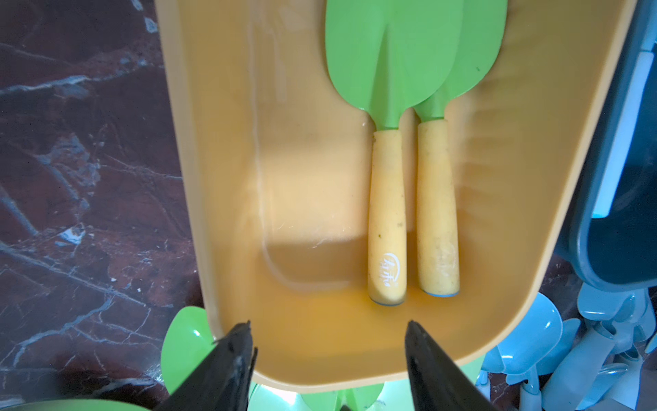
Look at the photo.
Q: The gripper tips — how far from the yellow handle near (386, 236)? Tell me briefly.
A: 6.3 cm in a straight line.
Q: What vertical offset, in the gripper frame, lies between the green shovel blade near (391, 40) and the gripper's approach axis? Tell me briefly.
A: Target offset 10.5 cm up.
Q: Along the gripper's pointing direction, would the green shovel blade near (391, 40) lie beyond a 10 cm advance?
A: No
Q: The green shovel blade near (391, 40) is on the left or the right of the end effector? Tell me briefly.
A: right
